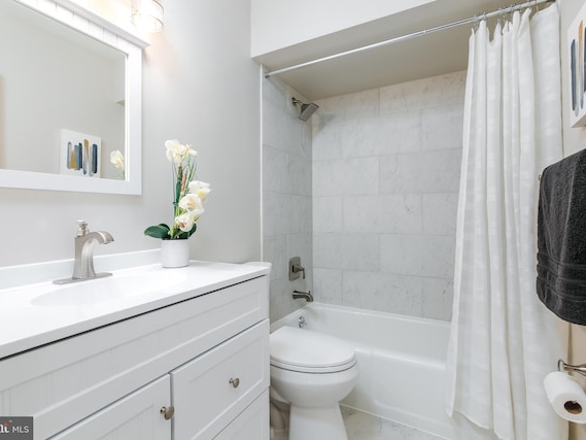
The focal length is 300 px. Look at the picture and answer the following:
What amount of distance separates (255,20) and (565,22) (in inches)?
61.4

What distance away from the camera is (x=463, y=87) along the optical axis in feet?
6.91

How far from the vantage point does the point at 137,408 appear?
2.22ft

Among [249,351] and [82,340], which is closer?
[82,340]

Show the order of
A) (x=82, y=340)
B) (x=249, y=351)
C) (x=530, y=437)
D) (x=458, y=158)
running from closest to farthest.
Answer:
(x=82, y=340) → (x=249, y=351) → (x=530, y=437) → (x=458, y=158)

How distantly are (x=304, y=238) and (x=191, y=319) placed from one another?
1718 mm

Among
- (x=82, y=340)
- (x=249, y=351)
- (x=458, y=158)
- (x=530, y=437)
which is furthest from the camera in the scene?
(x=458, y=158)

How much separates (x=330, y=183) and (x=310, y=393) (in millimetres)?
1653

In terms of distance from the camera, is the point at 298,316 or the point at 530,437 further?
the point at 298,316

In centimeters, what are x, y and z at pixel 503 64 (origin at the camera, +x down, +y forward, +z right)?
(-73, 141, 98)

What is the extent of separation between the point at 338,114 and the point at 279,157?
74cm

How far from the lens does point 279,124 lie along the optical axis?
7.14ft

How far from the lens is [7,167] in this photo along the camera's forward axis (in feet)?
2.87

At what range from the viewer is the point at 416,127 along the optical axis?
224 centimetres

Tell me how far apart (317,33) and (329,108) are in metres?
0.92

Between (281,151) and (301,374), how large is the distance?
1469 millimetres

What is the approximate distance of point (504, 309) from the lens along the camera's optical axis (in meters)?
1.35

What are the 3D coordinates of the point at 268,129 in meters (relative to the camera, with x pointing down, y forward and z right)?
(-0.62, 2.05, -0.17)

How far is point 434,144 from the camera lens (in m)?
2.18

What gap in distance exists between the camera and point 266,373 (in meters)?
1.15

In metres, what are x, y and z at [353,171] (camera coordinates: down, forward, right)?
(-0.40, 2.47, 0.50)

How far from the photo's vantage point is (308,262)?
8.35ft

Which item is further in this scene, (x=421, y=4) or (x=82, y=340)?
(x=421, y=4)
